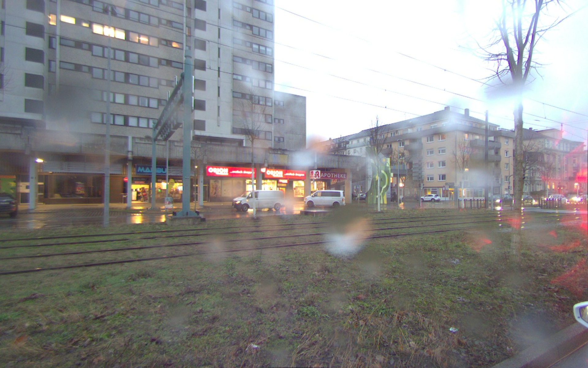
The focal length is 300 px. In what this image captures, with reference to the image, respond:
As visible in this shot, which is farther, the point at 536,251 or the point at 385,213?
the point at 385,213

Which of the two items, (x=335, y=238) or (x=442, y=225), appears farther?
(x=442, y=225)

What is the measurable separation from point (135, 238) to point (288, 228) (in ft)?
16.3

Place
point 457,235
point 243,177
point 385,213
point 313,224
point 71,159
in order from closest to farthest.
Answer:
point 457,235 → point 313,224 → point 385,213 → point 71,159 → point 243,177

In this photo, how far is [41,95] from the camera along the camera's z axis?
34.1 metres

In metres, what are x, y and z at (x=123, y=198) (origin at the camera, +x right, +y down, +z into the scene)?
(-20.05, 1.33, 34.94)

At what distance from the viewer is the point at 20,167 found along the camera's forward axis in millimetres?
30466

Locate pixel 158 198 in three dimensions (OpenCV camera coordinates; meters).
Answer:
(-16.77, 1.44, 36.70)

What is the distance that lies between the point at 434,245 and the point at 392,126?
242ft

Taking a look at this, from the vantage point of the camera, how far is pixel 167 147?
3076 centimetres

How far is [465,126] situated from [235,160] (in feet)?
162

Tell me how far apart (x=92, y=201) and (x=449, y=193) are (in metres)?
63.4

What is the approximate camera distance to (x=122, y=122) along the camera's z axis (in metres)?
40.0

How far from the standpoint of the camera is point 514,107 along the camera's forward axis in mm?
5466

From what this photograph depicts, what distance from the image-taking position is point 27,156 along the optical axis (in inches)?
1209

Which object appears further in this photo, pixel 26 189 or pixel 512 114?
pixel 26 189

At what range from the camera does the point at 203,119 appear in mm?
42950

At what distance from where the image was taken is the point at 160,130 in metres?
23.3

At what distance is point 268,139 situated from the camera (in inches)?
2000

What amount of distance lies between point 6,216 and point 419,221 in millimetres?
25692

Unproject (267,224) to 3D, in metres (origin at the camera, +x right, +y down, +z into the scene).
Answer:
(-1.13, 1.44, 11.93)

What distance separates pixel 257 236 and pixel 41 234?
6644 millimetres

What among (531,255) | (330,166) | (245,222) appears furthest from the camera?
(330,166)
